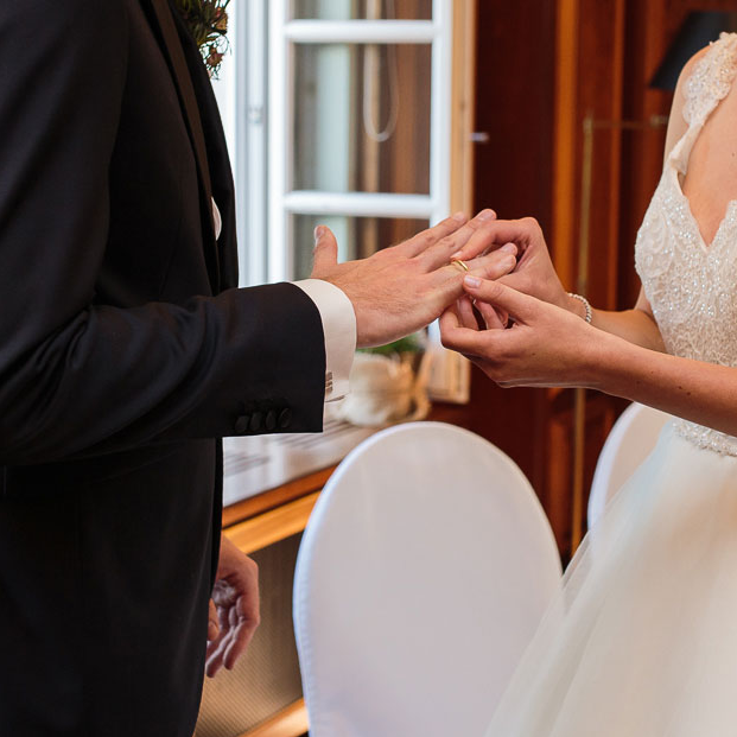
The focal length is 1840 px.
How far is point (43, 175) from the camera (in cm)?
120.9
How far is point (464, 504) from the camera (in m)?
1.903
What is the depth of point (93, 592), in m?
1.336
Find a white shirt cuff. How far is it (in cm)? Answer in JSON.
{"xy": [334, 334], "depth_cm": 131.0}
